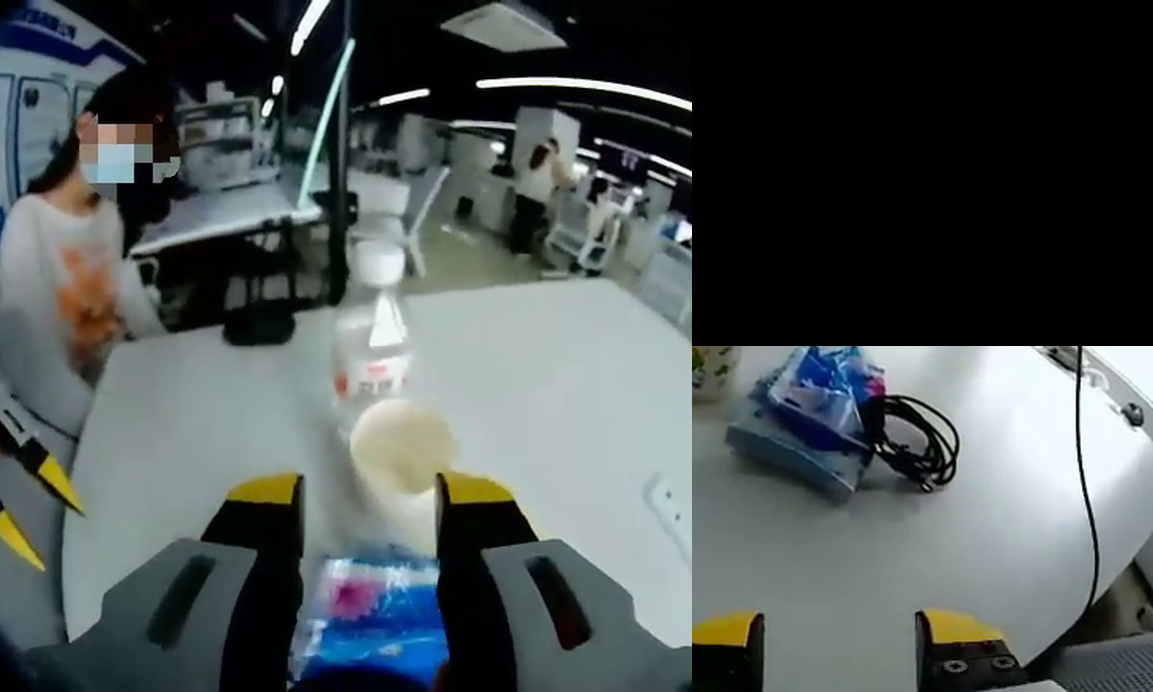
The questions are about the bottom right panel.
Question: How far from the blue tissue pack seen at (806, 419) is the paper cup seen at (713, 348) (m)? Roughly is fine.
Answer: Approx. 0.10 meters.

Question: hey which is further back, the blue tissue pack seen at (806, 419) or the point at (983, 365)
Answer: The point at (983, 365).

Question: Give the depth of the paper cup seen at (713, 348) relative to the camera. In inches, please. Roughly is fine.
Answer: Approx. 8 inches.

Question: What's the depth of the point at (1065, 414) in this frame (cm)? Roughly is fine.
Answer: Approx. 73 centimeters.

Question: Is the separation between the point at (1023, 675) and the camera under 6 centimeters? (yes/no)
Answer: No.

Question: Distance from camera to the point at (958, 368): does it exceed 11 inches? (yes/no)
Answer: Yes.

